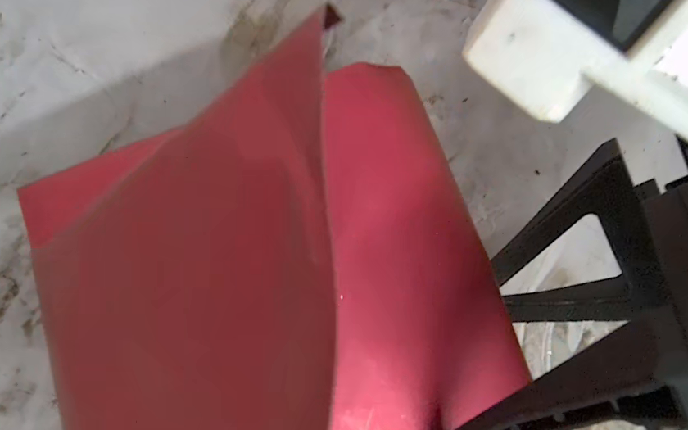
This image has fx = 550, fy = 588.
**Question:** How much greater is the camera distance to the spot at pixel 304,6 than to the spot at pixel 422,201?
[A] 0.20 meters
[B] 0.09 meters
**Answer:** B

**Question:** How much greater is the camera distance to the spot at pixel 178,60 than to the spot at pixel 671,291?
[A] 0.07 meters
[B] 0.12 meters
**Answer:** B

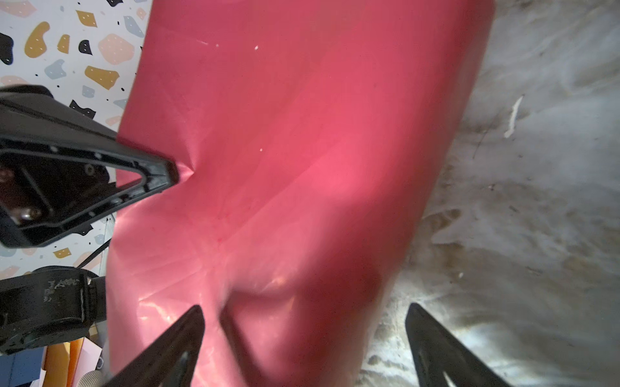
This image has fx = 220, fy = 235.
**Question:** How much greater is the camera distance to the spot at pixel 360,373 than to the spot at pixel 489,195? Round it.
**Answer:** 0.03 meters.

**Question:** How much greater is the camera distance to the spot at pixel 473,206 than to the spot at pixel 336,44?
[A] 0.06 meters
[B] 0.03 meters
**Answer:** B

